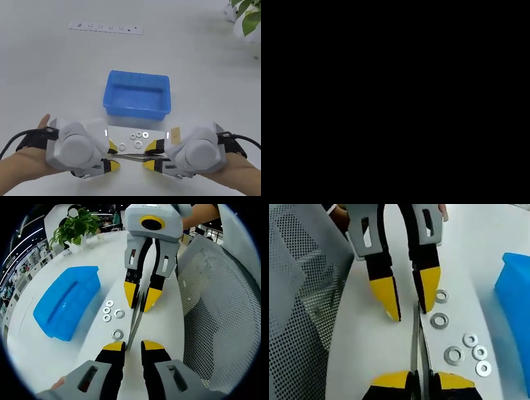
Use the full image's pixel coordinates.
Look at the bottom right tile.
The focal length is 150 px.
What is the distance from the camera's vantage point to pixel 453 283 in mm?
185

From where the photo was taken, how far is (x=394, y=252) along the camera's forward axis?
0.23 metres

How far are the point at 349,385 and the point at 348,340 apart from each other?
1.78 inches

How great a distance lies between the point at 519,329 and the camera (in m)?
0.12

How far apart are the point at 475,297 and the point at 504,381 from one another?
0.10 metres

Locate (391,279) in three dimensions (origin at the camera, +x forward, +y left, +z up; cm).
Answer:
(13.2, 0.7, 2.0)

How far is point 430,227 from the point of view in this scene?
0.13 metres

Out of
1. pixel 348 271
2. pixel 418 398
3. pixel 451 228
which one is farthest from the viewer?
pixel 451 228

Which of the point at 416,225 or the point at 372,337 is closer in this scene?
the point at 416,225

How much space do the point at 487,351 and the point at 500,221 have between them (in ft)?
1.39

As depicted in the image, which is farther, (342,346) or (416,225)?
(342,346)

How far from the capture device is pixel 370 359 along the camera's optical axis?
133 millimetres

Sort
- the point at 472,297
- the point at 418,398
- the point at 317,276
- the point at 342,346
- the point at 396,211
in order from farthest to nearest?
1. the point at 396,211
2. the point at 317,276
3. the point at 472,297
4. the point at 342,346
5. the point at 418,398

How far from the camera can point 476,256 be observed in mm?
219

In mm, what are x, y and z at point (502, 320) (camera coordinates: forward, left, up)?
(145, -116, -21)

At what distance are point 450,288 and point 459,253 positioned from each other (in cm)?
8.5

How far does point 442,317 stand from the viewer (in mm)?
154

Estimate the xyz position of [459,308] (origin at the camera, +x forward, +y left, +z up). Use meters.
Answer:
(0.160, -0.066, -0.008)

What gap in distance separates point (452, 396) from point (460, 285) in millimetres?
146

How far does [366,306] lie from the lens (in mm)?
170

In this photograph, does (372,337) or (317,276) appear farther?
(317,276)

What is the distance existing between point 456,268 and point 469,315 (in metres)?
0.08

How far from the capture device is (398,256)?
22.4 cm
